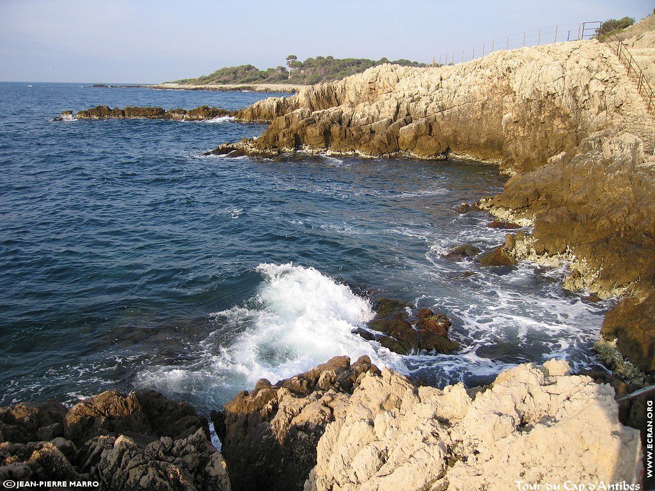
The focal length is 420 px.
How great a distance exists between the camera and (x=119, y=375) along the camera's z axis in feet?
34.8

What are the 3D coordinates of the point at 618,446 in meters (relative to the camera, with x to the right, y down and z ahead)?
(2.89, 1.99, 4.19)

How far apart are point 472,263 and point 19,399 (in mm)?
14957

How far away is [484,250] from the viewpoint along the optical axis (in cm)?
1761

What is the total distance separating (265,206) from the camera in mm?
24844

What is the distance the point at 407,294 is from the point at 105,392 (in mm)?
9773

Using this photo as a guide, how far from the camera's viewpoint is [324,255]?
17.9 m

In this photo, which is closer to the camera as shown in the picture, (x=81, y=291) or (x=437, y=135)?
(x=81, y=291)

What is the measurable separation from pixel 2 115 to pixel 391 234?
63478mm

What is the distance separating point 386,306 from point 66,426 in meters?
9.33

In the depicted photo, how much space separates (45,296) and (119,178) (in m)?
17.4

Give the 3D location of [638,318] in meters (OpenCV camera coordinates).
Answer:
(7.93, 1.87, 10.77)

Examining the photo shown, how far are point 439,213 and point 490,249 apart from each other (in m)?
5.60

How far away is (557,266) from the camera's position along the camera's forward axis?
16.0 meters

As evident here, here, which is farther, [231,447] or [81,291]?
[81,291]

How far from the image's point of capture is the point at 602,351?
11.1 metres

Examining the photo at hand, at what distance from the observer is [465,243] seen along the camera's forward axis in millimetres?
18359

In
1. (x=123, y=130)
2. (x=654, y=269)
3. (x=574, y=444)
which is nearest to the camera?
(x=574, y=444)

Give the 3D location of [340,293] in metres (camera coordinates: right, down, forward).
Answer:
(0.45, 1.62, 14.40)

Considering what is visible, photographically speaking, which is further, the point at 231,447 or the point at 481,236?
the point at 481,236

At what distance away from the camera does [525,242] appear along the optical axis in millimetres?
16688

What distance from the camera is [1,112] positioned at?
6138cm

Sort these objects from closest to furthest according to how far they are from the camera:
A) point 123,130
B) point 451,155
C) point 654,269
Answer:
point 654,269 < point 451,155 < point 123,130
